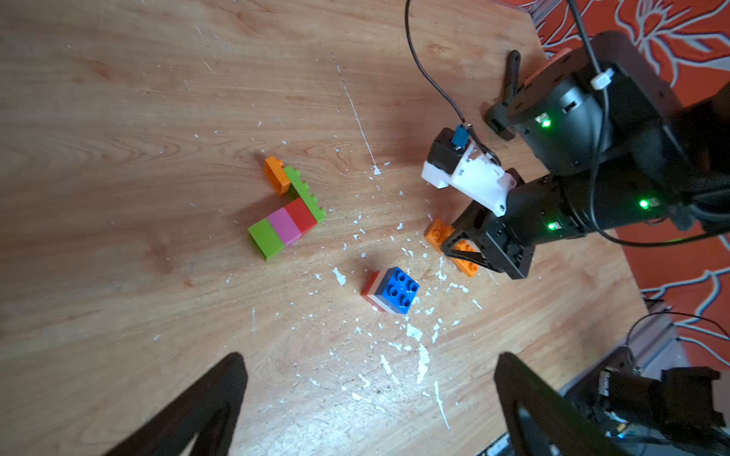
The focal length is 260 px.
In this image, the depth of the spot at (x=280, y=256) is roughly 11 in.
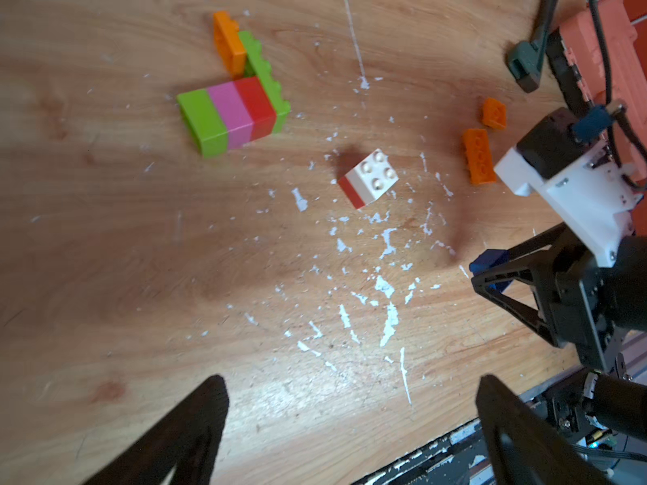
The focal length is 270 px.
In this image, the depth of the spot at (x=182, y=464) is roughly 3 in.
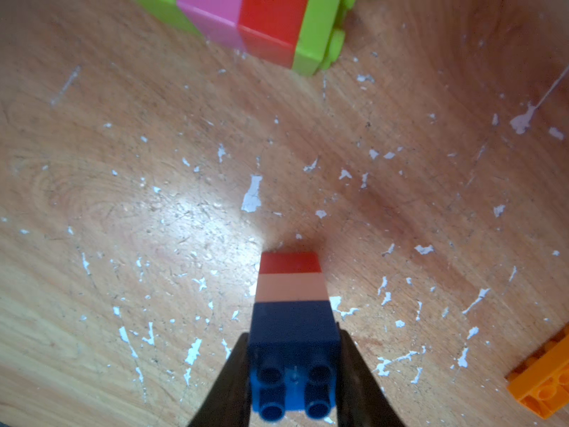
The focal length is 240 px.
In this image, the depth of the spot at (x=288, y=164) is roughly 5 in.
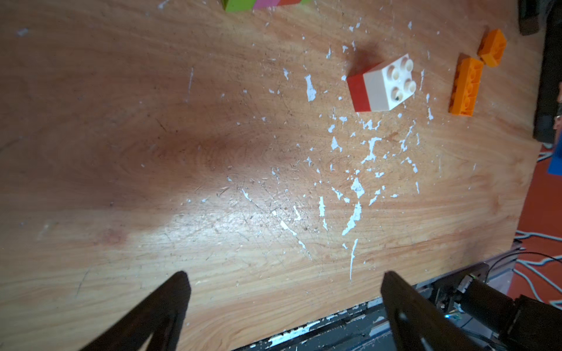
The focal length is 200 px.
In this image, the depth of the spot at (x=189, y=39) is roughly 5 in.
